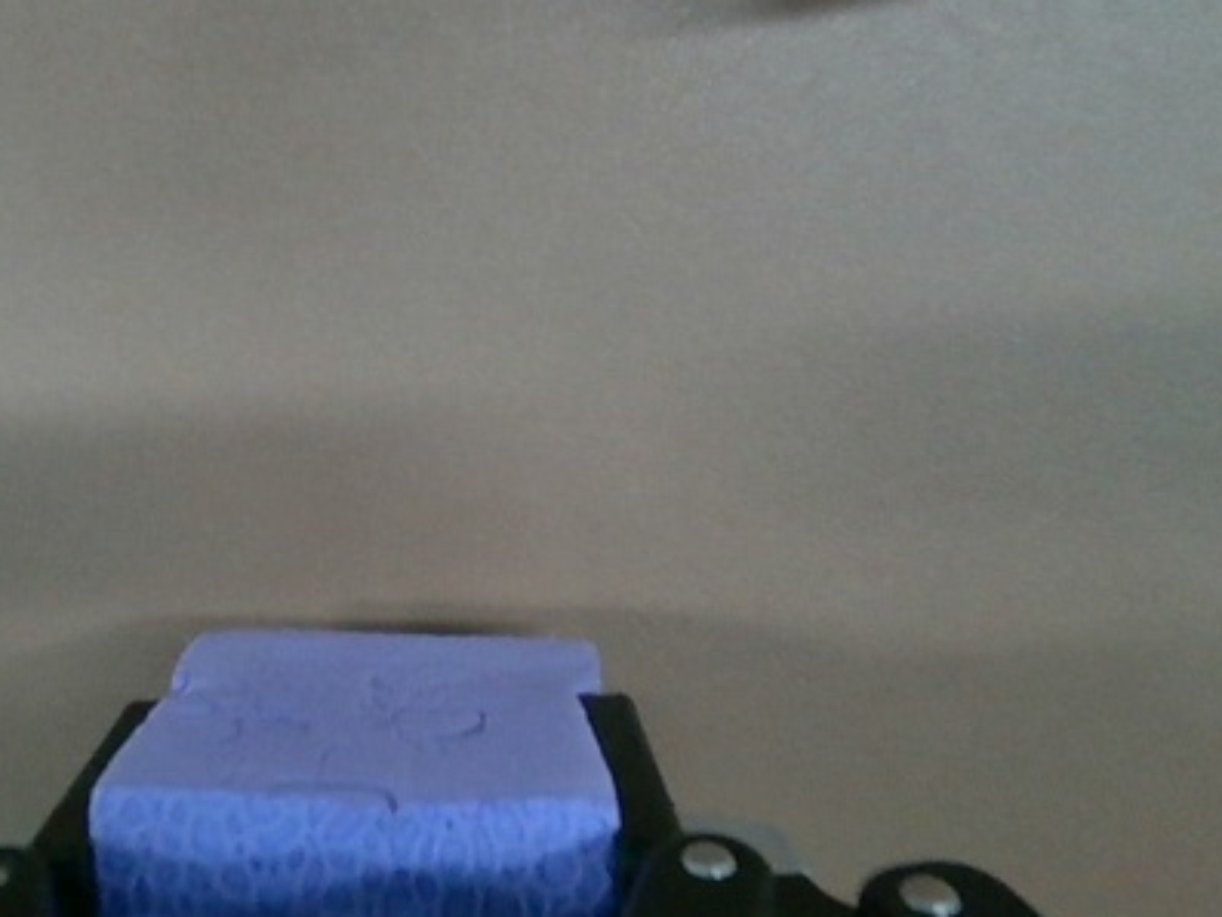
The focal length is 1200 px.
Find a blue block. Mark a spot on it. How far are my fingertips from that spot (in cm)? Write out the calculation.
Where the fingertips would meet: at (381, 746), depth ≈ 16.4 cm
Blue block: at (352, 838), depth ≈ 11.8 cm
Ahead = object depth − fingertip depth = 11.8 − 16.4 = -4.6 cm
Right of the fingertips ≈ 0.0 cm
Down from the fingertips ≈ -0.7 cm
Straight-line distance = √(ahead² + right² + down²) = √((-4.6)² + 0.0² + (-0.7)²) = 4.7 cm
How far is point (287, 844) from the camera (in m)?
0.12
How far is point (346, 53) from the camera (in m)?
0.20
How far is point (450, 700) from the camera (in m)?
0.15
